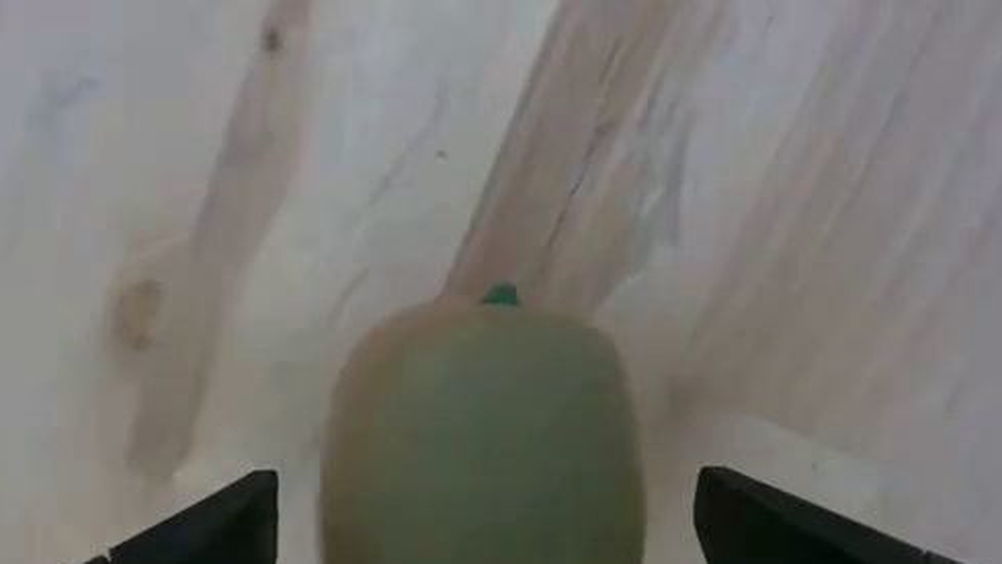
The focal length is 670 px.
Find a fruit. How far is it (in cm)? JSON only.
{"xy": [480, 515], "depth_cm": 9.5}
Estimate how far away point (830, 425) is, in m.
0.135
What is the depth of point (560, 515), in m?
0.097
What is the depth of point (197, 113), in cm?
12.6
